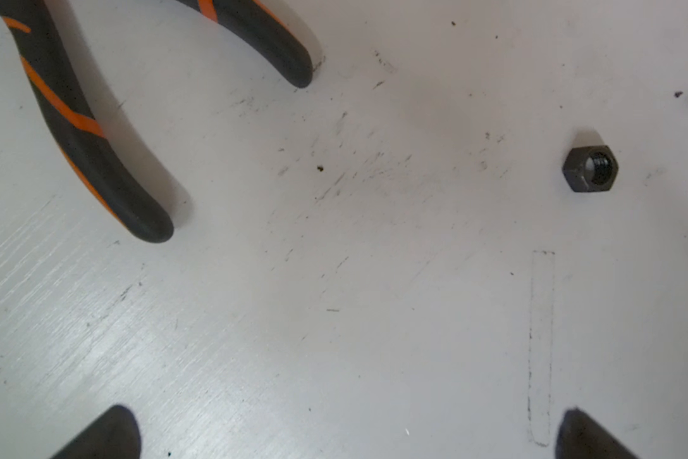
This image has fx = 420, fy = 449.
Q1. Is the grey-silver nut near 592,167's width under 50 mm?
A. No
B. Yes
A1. B. Yes

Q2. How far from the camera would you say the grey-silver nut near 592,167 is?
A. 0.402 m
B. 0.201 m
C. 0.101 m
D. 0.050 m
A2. B. 0.201 m

